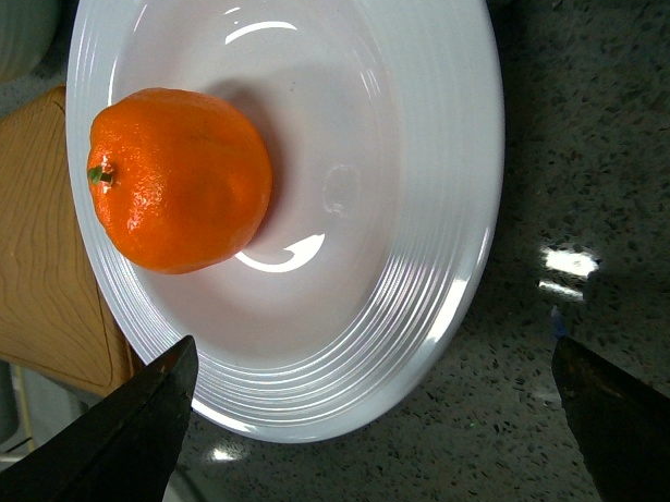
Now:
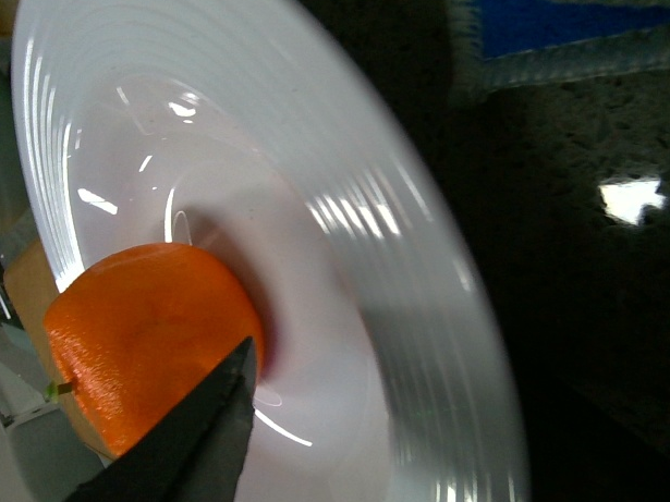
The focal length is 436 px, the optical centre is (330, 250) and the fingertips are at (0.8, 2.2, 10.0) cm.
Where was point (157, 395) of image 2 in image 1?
[194, 196]
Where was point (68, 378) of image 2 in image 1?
[111, 169]
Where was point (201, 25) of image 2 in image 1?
out of view
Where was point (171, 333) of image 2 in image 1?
[216, 149]
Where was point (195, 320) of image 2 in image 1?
[236, 148]
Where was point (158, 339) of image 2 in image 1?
[206, 148]
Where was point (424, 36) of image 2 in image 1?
out of view
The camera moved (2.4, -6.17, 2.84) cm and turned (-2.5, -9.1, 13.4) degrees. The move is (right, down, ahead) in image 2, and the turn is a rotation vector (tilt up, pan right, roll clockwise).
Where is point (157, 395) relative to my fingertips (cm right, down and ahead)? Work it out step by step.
In image 1: (194, 196)
Lens distortion: small
With the camera's turn undone = (194, 196) rotated by (2.5, 9.1, -13.4) degrees = (255, 203)
Disparity in y = 203 − 395 = -192 px
Pixels from centre = 203 − 250 = -47 px
Depth = (focal length × move down − pixels from centre × move ahead) / disparity = (436 × (-6.17) − (-47) × 2.84) / (-192) = (-2690.12 − (-133.48)) / (-192) = -2556.64 / (-192) = 13.3 cm
Right of the camera = (x − centre x) × depth / focal length = (157 − 330) × 13.3 / 436 = -5.3 cm
Down from the camera = (y − centre y) × depth / focal length = (395 − 250) × 13.3 / 436 = 4.4 cm
From the fingertips = (right, down, depth) − fingertips = (-5.3, 4.4, 13.3) − (0.8, 2.2, 10.0) = (-6.1, 2.2, 3.3) cm
Is that point where the fingertips would close? no
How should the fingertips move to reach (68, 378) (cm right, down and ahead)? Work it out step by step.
In image 1: (111, 169)
Lens distortion: small
With the camera's turn undone = (111, 169) rotated by (2.5, 9.1, -13.4) degrees = (177, 198)
Disparity in y = 198 − 378 = -180 px
Pixels from centre = 198 − 250 = -52 px
Depth = (focal length × move down − pixels from centre × move ahead) / disparity = (436 × (-6.17) − (-52) × 2.84) / (-180) = (-2690.12 − (-147.68)) / (-180) = -2542.44 / (-180) = 14.1 cm
Right of the camera = (x − centre x) × depth / focal length = (68 − 330) × 14.1 / 436 = -8.5 cm
Down from the camera = (y − centre y) × depth / focal length = (378 − 250) × 14.1 / 436 = 4.1 cm
From the fingertips = (right, down, depth) − fingertips = (-8.5, 4.1, 14.1) − (0.8, 2.2, 10.0) = (-9.3, 1.9, 4.1) cm
Is that point where the fingertips would close? no
